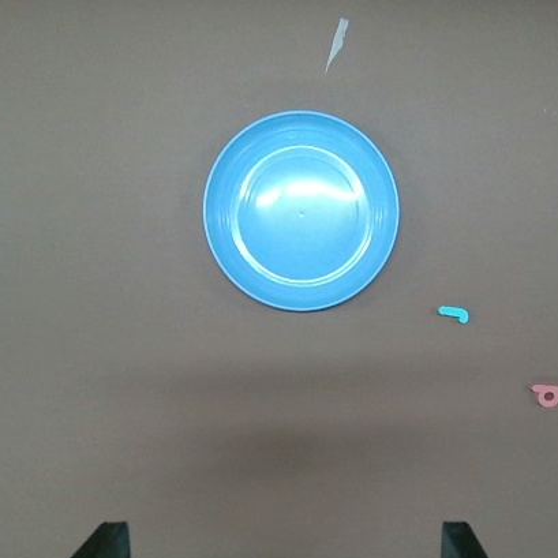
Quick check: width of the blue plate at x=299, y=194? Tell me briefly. Something like 197mm.
